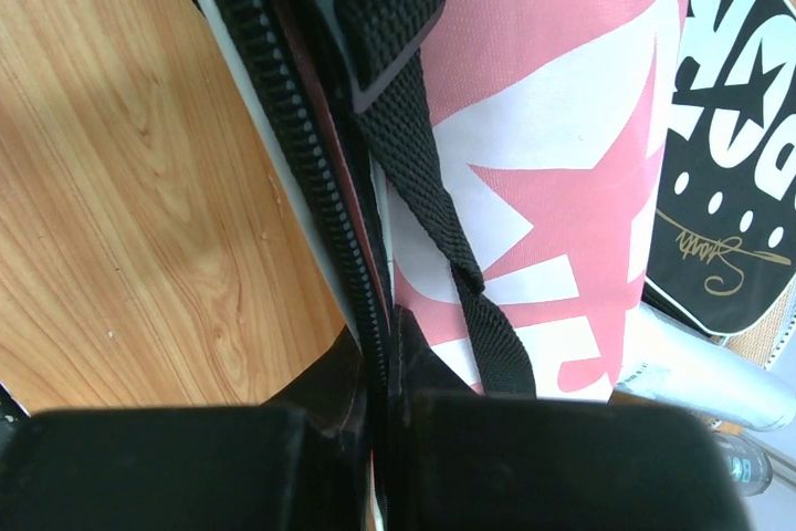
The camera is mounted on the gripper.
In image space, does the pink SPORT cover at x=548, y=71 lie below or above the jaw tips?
above
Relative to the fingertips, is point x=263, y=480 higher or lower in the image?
lower
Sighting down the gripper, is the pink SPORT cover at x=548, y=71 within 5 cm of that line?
no
